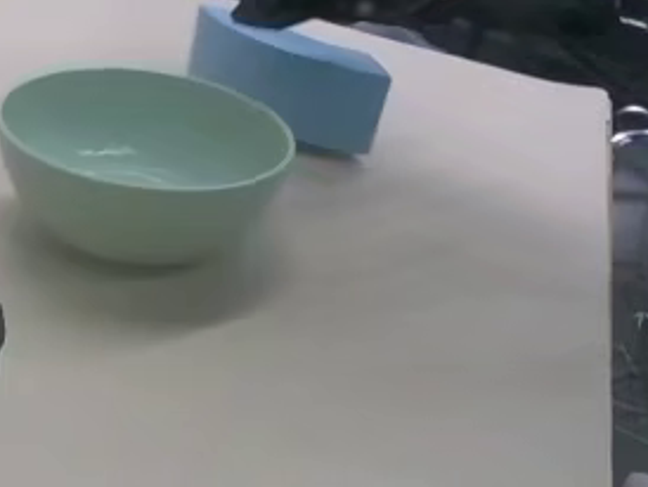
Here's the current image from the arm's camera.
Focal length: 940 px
Depth estimate for the bowl at pixel (143, 154), please. Write "none" for anything that's not in the picture.
Roughly 0.448 meters
Judging from the image, how far is the spot at (337, 13) from the spot at (552, 450)?
Roughly 0.269 meters
Estimate the distance from the camera to the blue sponge. Write "none" for anything that's not in the picture.
Roughly 0.506 meters
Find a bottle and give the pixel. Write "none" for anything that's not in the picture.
none
Determine whether the spot at (294, 265) is located at a distance greater than 0.8 meters from the camera. Answer yes or no.
No
